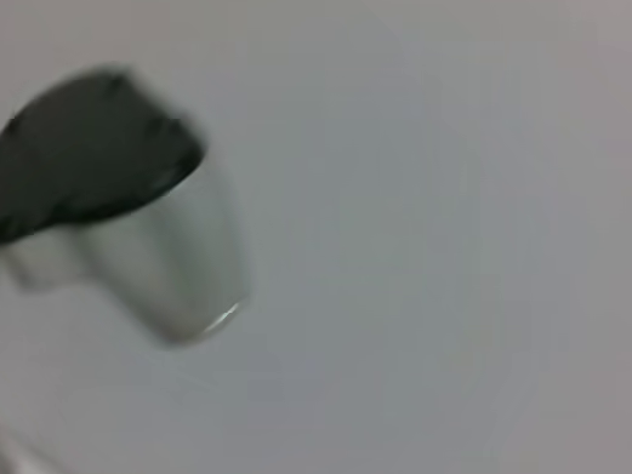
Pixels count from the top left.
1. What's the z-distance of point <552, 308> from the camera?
15.8 in
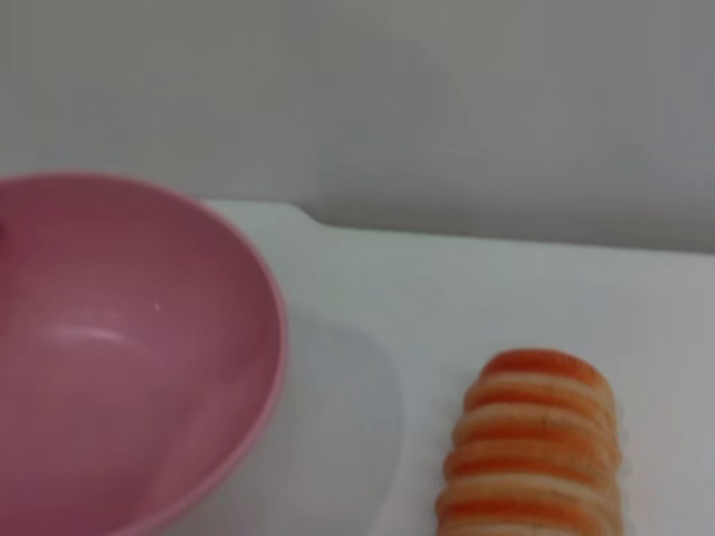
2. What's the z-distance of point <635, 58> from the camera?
13.2 in
